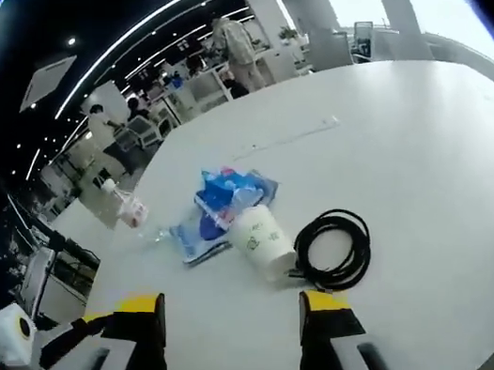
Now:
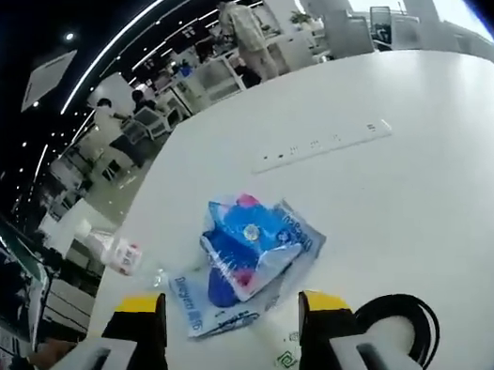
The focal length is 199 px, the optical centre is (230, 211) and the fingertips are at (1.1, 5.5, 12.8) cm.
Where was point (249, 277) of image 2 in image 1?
[227, 212]
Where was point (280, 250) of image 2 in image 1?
[249, 192]
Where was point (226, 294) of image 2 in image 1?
[213, 229]
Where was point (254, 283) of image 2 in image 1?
[232, 214]
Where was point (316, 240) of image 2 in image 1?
[271, 187]
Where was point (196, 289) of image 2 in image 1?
[190, 232]
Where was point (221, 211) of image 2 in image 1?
[210, 178]
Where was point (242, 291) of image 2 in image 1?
[224, 222]
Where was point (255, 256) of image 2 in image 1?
[231, 195]
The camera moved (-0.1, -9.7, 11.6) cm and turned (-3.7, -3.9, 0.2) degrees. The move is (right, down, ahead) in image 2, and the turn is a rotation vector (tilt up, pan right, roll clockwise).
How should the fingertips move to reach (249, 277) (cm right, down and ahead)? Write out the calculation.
In image 1: (227, 212)
Lens distortion: small
Without the rotation = (227, 212) rotated by (3.7, 3.9, -0.2) degrees = (241, 199)
Shift in y = 199 - 277 = -78 px
Pixels from centre = 199 - 211 = -12 px
Depth = (focal length * move down - pixels from centre * move ahead) / shift = (199 * (-9.7) - (-12) * 11.6) / (-78) = (-1930.3 - (-139.2)) / (-78) = -1791.1 / (-78) = 23.0 cm
Right of the camera ~ 2.3 cm
Down from the camera ~ 8.0 cm
From the fingertips = (right, down, depth) - fingertips = (2.3, 8.0, 23.0) - (1.1, 5.5, 12.8) = (1.2, 2.5, 10.2) cm
Is that point where the fingertips would close? no
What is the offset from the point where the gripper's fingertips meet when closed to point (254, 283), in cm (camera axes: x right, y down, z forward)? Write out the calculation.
In image 1: (232, 214)
Lens distortion: small
Without the rotation = (232, 214) rotated by (3.7, 3.9, -0.2) degrees = (246, 201)
Shift in y = 201 - 283 = -82 px
Pixels from centre = 201 - 211 = -10 px
Depth = (focal length * move down - pixels from centre * move ahead) / shift = (199 * (-9.7) - (-10) * 11.6) / (-82) = (-1930.3 - (-116)) / (-82) = -1814.3 / (-82) = 22.1 cm
Right of the camera ~ 2.9 cm
Down from the camera ~ 8.5 cm
From the fingertips = (right, down, depth) - fingertips = (2.9, 8.5, 22.1) - (1.1, 5.5, 12.8) = (1.8, 3.0, 9.3) cm
Is that point where the fingertips would close? no
